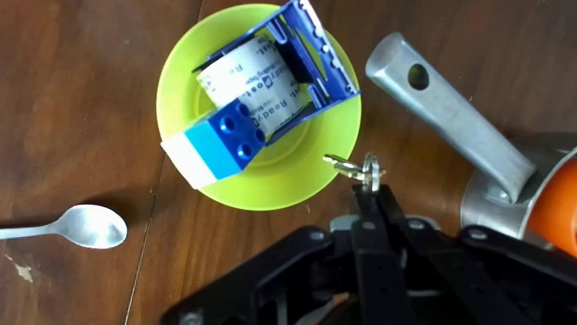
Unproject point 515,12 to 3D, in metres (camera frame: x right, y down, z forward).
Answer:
(0.185, -0.122, 0.297)

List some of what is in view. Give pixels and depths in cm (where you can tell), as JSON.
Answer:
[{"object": "spoon", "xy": [91, 226], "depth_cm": 24.7}, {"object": "keys", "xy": [350, 168]}, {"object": "yellow bowl", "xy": [282, 195], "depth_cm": 24.0}]

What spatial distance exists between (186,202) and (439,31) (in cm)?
23.0

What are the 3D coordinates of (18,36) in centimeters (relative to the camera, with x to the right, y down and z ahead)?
(-15.8, -7.4, 22.6)

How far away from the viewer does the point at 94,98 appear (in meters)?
0.24

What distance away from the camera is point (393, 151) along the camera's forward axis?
0.29 m

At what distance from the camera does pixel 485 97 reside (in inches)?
12.03

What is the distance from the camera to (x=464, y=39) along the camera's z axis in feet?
0.95

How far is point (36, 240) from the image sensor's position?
0.25 m

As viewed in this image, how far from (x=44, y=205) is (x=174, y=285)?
3.97 inches

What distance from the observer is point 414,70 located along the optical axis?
172 mm

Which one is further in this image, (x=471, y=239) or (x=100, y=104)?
(x=100, y=104)

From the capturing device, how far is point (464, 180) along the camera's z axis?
1.038ft

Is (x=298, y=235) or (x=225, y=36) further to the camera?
(x=225, y=36)

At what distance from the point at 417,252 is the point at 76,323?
0.852ft

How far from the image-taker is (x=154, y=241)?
26.7 cm

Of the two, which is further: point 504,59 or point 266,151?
point 504,59

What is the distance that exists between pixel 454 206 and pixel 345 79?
192 mm
